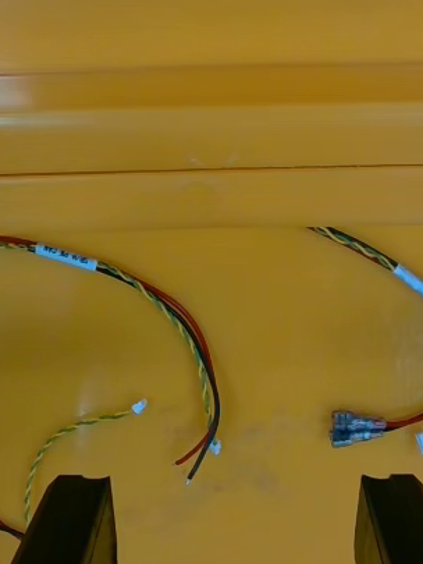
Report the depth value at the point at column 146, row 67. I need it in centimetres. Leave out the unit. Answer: 18.1
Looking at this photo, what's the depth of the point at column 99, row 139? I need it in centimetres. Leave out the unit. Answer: 13.0
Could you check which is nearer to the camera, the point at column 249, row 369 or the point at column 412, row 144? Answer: point at column 412, row 144
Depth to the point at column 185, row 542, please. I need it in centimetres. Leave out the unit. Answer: 27.3
